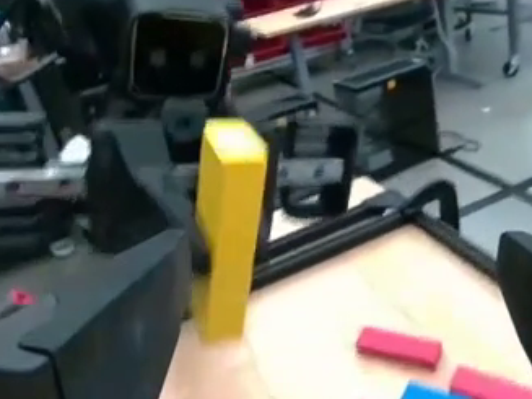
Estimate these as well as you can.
What's the biggest dimension of the yellow block seen at (230,223)? 8.0cm
